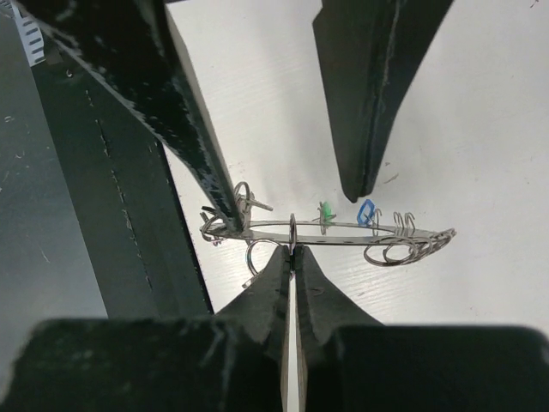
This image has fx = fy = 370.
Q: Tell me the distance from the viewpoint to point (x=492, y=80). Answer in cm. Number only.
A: 35.3
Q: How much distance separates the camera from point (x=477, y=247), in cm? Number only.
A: 36.6
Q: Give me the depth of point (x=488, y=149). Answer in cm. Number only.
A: 35.8
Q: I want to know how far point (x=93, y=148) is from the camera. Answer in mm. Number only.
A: 448
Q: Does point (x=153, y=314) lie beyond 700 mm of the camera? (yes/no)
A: No.
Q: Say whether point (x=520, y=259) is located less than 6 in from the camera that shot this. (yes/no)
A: No.
